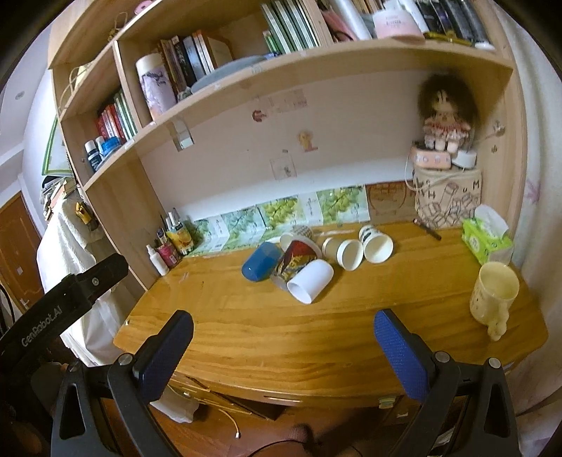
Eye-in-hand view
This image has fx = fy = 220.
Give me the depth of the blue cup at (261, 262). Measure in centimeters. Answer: About 54.5 cm
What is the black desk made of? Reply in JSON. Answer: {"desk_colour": "brown", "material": "looks like wood", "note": "The desk is not black."}
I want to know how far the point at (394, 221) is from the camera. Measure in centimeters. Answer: About 59.6 cm
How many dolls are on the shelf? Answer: There is one doll on the shelf.
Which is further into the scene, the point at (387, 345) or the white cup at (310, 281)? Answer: The white cup at (310, 281)
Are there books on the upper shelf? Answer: Yes, there are.
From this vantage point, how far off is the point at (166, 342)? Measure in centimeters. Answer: About 8.0 cm
